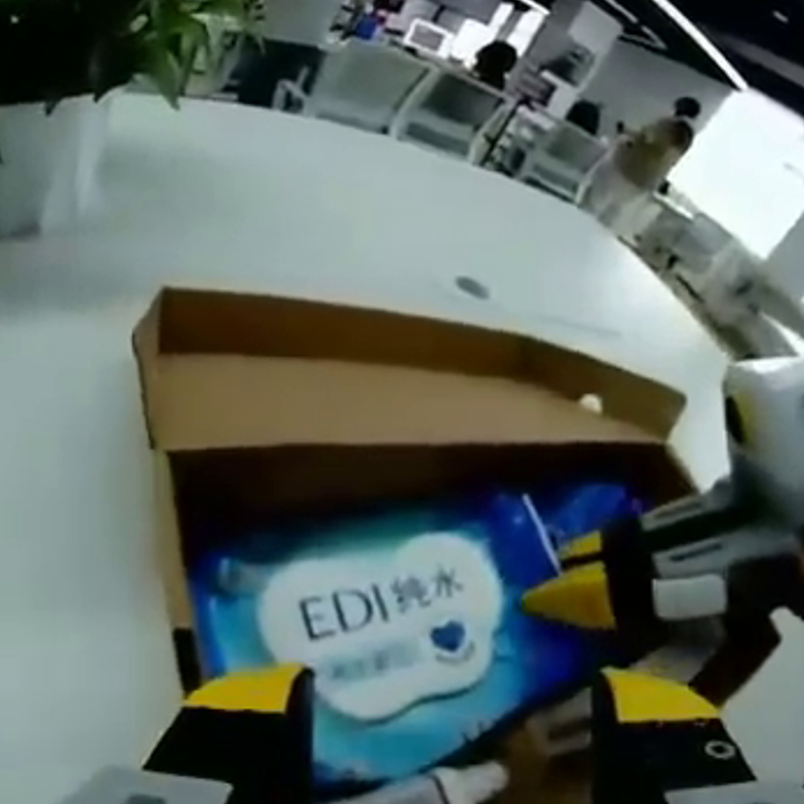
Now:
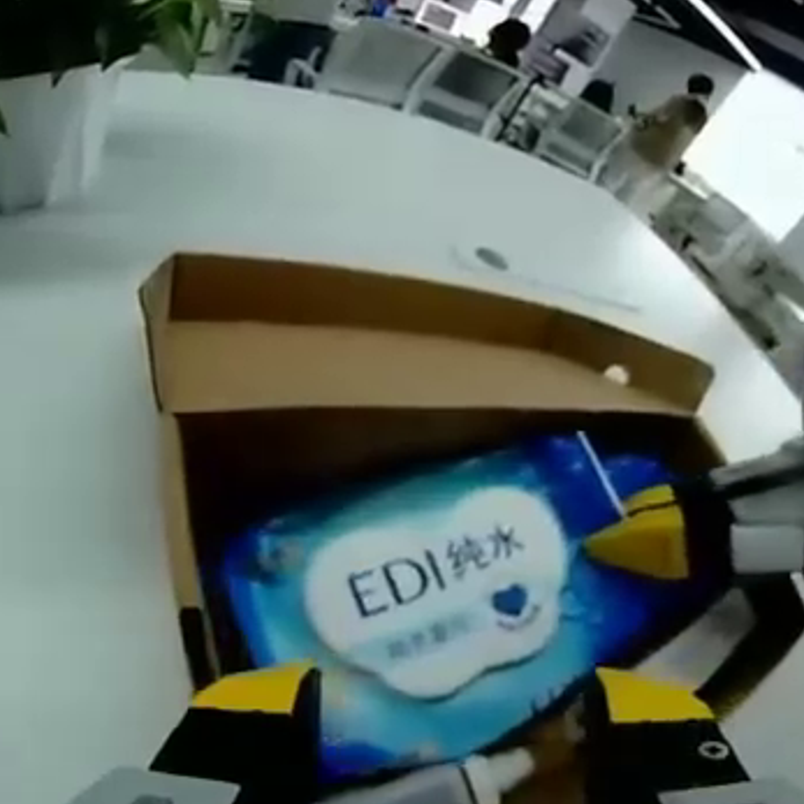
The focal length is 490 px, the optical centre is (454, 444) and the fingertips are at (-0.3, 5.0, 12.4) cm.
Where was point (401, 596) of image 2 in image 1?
[347, 623]
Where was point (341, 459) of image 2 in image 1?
[316, 490]
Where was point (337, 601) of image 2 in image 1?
[288, 623]
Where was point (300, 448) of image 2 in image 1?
[281, 480]
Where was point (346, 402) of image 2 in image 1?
[324, 439]
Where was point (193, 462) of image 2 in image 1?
[182, 497]
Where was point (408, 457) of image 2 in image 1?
[381, 488]
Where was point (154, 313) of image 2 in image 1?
[143, 349]
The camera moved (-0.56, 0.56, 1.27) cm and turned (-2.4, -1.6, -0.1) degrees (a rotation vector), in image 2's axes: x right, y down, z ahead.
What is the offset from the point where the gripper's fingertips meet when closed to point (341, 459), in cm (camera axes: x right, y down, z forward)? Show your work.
Same point in image 1: (316, 490)
Lens distortion: too large to triangulate
Depth ≈ 18.3 cm
Right of the camera = (x - centre x) · depth / focal length = (341 - 454) · 18.3 / 490 = -4.2 cm
Down from the camera = (y - centre y) · depth / focal length = (459 - 444) · 18.3 / 490 = 0.6 cm
Offset = (right, down, depth) - fingertips = (-4.2, 0.6, 18.3) - (-0.3, 5.0, 12.4) = (-3.9, -4.4, 5.9) cm
Between the fingers? no
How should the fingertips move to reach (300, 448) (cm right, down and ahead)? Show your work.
Same point in image 1: (281, 480)
Lens distortion: too large to triangulate
Depth ≈ 16.9 cm
Right of the camera ≈ -5.5 cm
Down from the camera ≈ 0.1 cm
Offset = (right, down, depth) - fingertips = (-5.5, 0.1, 16.9) - (-0.3, 5.0, 12.4) = (-5.2, -4.9, 4.5) cm
Between the fingers? no
